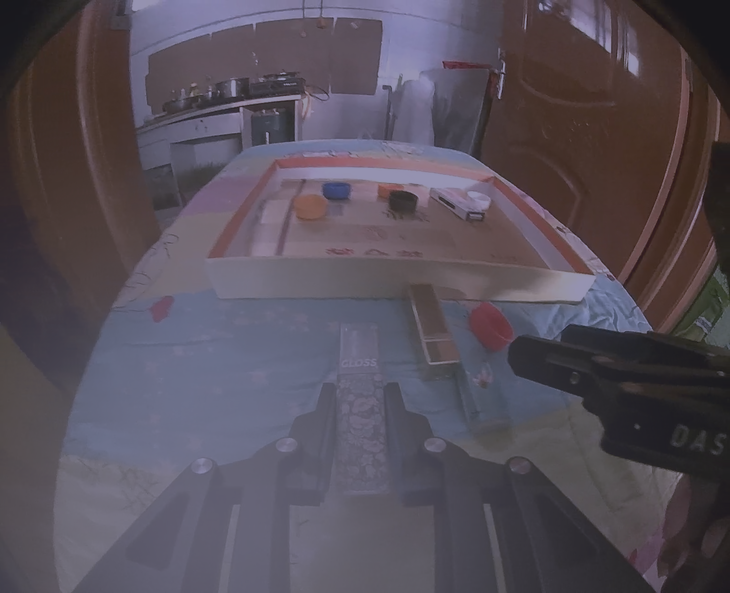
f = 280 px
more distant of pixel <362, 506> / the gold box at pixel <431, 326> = the gold box at pixel <431, 326>
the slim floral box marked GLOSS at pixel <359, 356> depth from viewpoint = 121 mm
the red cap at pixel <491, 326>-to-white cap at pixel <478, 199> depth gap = 147 mm
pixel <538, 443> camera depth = 116 mm
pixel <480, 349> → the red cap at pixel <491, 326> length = 15 mm
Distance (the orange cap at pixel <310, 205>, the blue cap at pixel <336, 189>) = 43 mm
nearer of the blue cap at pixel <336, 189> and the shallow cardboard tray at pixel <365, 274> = the shallow cardboard tray
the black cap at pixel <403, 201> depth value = 254 mm
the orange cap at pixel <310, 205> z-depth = 235 mm
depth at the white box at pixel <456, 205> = 266 mm
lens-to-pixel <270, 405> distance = 127 mm
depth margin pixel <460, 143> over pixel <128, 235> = 1078 mm
